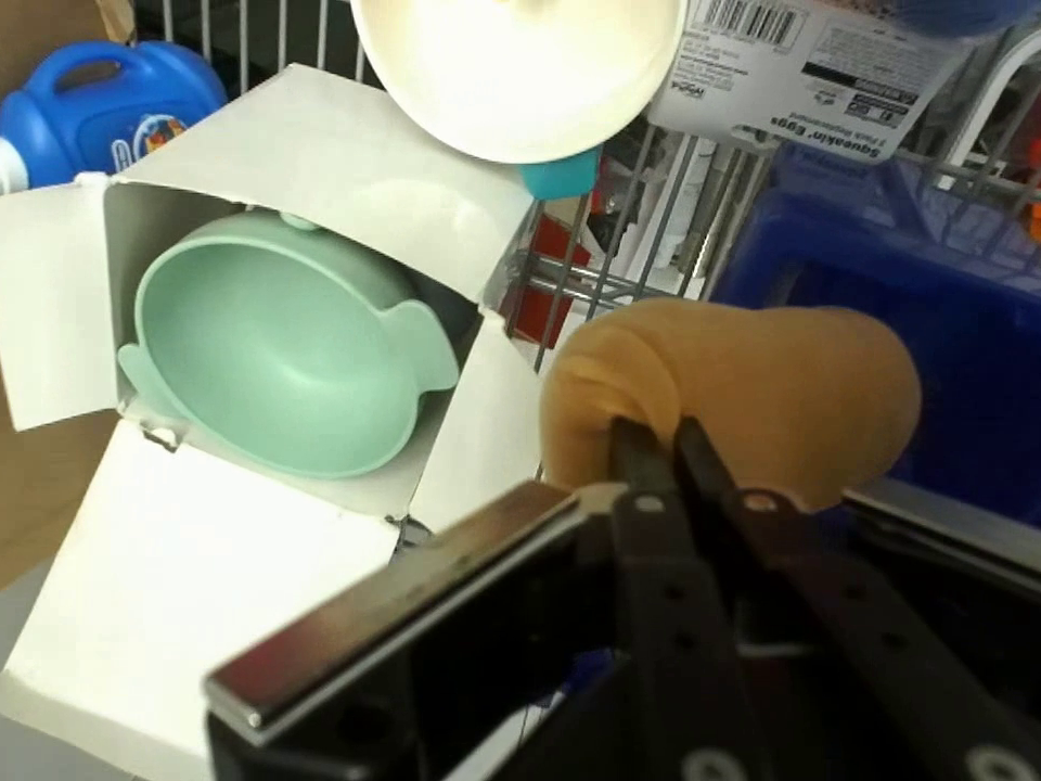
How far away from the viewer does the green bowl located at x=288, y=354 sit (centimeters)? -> ~35.2 centimeters
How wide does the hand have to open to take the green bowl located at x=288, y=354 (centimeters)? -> ~11.6 centimeters
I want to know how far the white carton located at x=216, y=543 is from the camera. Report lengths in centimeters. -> ~35.8 centimeters
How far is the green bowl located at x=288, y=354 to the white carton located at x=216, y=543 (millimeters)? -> ~92 millimeters
